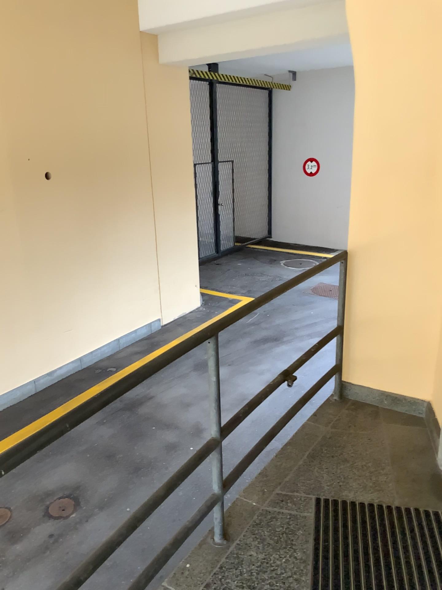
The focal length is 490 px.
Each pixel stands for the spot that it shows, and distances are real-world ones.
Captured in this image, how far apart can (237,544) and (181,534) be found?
0.28m

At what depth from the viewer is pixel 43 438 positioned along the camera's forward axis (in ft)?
3.78

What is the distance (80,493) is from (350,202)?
2.79 m

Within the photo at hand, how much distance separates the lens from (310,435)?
2.69 m

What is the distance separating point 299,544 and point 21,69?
14.8ft

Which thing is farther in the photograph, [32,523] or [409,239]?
[32,523]

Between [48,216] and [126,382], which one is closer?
[126,382]

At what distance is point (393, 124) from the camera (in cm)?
255

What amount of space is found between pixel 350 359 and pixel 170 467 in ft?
5.64

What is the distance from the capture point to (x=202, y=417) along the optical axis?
4555 mm

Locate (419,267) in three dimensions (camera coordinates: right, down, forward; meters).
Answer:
(1.08, -0.11, 2.64)

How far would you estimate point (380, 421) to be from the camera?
2.81 metres

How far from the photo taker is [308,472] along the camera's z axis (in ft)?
7.81

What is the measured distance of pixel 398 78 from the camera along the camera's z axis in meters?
2.47

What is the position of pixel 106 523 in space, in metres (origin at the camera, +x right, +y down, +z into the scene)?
(-0.77, 1.57, 3.27)

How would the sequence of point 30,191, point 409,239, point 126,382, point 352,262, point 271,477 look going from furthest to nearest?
point 30,191, point 352,262, point 409,239, point 271,477, point 126,382

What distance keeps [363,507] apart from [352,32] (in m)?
2.36

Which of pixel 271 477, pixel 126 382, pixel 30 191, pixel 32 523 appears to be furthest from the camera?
pixel 30 191

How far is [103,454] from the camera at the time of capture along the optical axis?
13.2 feet

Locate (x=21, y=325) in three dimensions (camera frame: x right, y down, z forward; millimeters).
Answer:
(-2016, 368, 4930)

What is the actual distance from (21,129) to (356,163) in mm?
3349

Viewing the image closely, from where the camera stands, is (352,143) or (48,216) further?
(48,216)

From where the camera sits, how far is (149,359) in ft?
4.90
